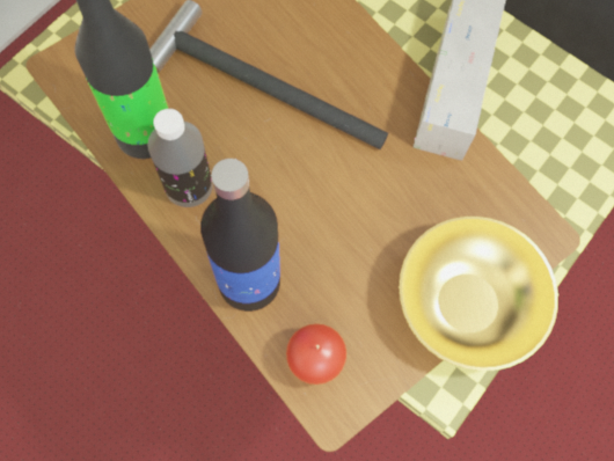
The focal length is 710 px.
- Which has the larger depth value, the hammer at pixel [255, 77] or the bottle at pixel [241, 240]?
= hammer
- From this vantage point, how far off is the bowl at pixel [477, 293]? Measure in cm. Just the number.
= 87.3
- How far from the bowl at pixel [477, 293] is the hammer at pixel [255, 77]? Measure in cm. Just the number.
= 40.5
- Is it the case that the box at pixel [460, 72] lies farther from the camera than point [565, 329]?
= no
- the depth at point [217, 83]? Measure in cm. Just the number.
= 97.7
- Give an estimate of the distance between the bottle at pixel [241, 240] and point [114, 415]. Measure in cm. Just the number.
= 108.6
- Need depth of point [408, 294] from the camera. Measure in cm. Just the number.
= 84.6
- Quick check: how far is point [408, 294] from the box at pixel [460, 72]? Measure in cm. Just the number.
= 29.6
